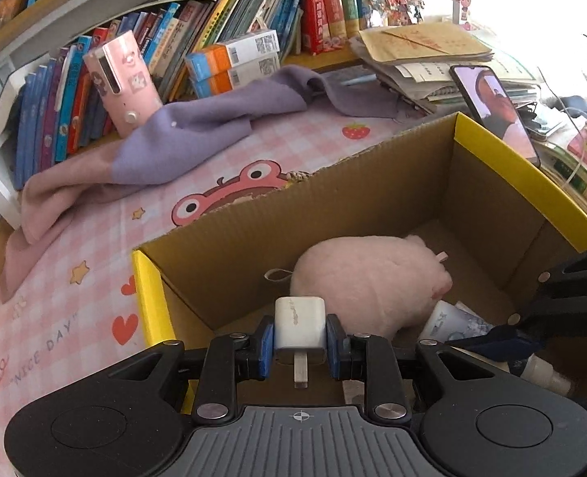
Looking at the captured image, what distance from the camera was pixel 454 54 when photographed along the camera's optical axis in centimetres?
31.5

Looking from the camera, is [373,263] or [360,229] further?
[360,229]

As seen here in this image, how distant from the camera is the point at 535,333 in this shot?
3.87 inches

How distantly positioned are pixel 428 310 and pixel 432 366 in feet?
0.383

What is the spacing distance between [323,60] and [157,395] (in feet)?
1.849

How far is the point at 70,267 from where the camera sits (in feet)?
1.057

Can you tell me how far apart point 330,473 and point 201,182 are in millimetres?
370

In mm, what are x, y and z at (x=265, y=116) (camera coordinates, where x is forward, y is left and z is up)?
(444, 44, 188)

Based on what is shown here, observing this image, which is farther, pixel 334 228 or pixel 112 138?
pixel 112 138

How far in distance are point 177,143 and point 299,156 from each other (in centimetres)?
15.8

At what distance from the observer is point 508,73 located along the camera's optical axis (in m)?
0.319

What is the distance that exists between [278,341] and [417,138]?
15.7cm

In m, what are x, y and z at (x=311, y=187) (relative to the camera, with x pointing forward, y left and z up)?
(0.180, -0.010, 0.030)

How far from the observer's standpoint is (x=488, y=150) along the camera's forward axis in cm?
17.5

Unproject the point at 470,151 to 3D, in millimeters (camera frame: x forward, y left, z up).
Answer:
(191, -130, 66)

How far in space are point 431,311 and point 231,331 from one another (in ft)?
0.513

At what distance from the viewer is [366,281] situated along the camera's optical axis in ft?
0.563

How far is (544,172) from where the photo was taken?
0.284 metres

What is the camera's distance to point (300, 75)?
406mm

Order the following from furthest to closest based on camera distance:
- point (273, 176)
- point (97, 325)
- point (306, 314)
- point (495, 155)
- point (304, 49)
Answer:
point (304, 49) → point (273, 176) → point (97, 325) → point (495, 155) → point (306, 314)

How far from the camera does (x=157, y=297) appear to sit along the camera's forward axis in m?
0.146

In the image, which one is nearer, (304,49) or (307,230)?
(307,230)

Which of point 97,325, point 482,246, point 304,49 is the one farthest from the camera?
point 304,49
